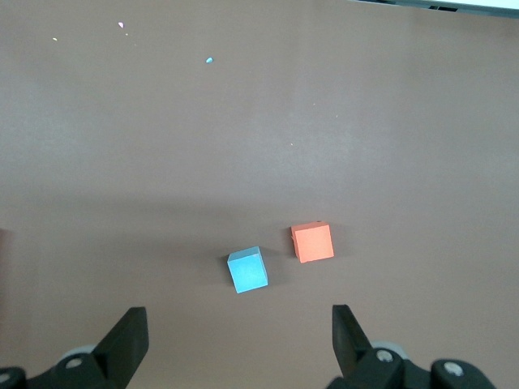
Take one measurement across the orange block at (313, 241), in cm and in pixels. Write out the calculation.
True size ≈ 6.8 cm
Edges: (293, 245), (331, 238)
Apparent size = √((331 − 293)² + (245 − 238)²) = 39 px
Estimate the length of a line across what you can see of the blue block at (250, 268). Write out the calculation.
True size ≈ 6.3 cm
Edges: (230, 274), (264, 265)
Apparent size = √((264 − 230)² + (274 − 265)²) = 35 px
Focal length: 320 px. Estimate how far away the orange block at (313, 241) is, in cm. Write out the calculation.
Distance from the camera = focal length × true size ÷ apparent size = 320 × 6.8 ÷ 39 = 55.8 cm
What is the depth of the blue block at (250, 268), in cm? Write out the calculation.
Distance from the camera = focal length × true size ÷ apparent size = 320 × 6.3 ÷ 35 = 57.6 cm
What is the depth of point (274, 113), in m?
0.60
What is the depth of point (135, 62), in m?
0.59
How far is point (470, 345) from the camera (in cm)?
63.9
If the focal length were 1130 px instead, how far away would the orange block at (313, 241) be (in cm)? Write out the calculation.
Distance from the camera = focal length × true size ÷ apparent size = 1130 × 6.8 ÷ 39 = 197.0 cm
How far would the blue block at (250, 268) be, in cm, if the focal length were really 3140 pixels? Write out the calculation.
Distance from the camera = focal length × true size ÷ apparent size = 3140 × 6.3 ÷ 35 = 565.2 cm
